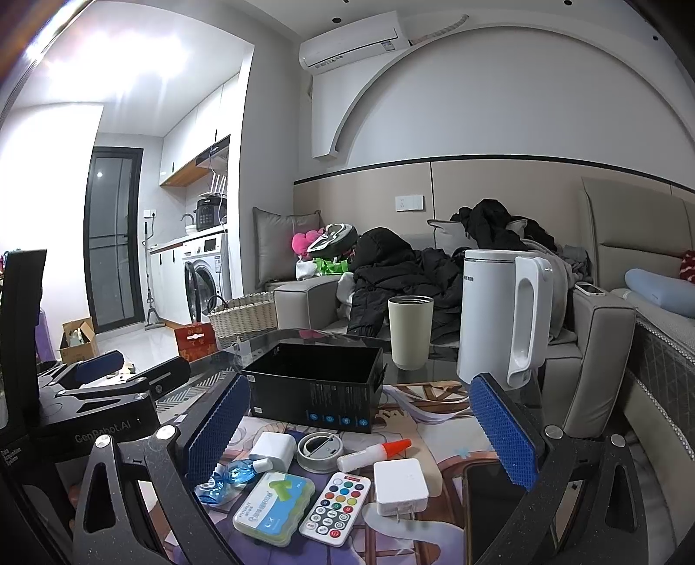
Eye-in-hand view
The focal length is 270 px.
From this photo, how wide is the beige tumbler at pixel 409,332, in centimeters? Around 7.4 cm across.
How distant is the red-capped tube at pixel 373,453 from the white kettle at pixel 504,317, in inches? It's about 10.6 in.
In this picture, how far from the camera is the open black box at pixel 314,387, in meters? Maybe 0.303 m.
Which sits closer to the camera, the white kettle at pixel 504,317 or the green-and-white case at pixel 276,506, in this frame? Going with the green-and-white case.
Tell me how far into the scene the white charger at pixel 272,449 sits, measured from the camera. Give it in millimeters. About 238 mm from the camera.
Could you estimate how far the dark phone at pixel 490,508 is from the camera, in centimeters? It's about 16.5 cm away.
